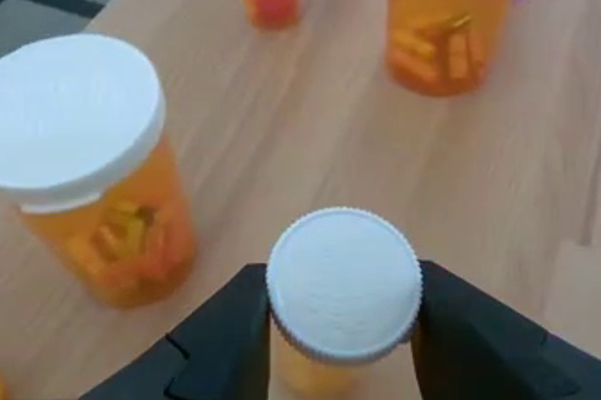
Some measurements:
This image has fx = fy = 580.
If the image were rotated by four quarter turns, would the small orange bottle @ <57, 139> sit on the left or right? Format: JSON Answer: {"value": "left"}
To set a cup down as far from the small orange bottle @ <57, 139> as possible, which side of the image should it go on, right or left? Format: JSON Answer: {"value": "right"}
